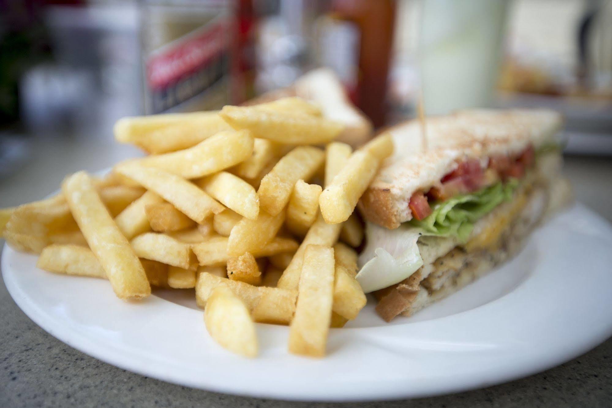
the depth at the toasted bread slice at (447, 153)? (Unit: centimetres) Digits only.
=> 26.6
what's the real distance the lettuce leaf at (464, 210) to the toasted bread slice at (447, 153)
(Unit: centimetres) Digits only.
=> 2.6
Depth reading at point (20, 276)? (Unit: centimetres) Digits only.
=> 22.2
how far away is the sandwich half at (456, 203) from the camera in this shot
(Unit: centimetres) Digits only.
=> 25.3
